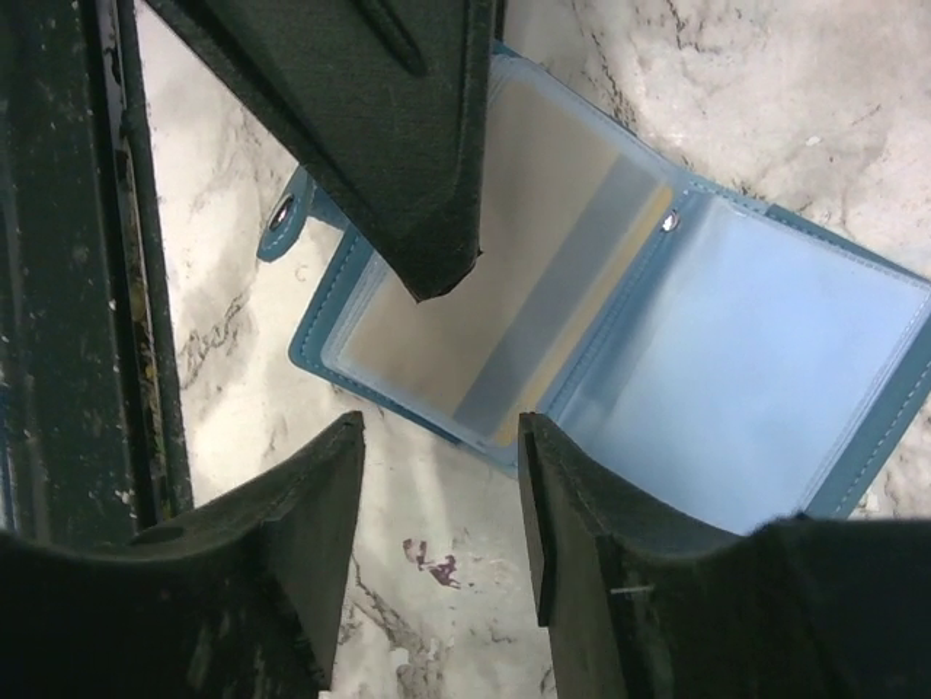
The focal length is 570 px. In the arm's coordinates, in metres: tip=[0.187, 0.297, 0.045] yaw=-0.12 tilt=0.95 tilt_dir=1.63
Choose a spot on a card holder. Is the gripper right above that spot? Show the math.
Card holder: pixel (729, 353)
Where the gripper would land: (464, 424)
Gap right in the image ≈ 0.073 m
Gap up in the image ≈ 0.019 m
Image right, in the arm's axes = (cos(yaw), sin(yaw)) = (cos(-0.12), sin(-0.12)) = (0.993, -0.120)
Image up, in the arm's axes = (-sin(yaw), cos(yaw)) = (0.120, 0.993)
Move = gap right × image right + gap up × image up = 0.073 × (0.993, -0.120) + 0.019 × (0.120, 0.993) = (0.075, 0.010) m
Goal = tip + move = (0.187, 0.297) + (0.075, 0.010) = (0.262, 0.307) m
Length of the move = √(0.075² + 0.010²) = 0.076 m
Lined up (within 0.02 m)? 0.076 ≥ 0.02, so no
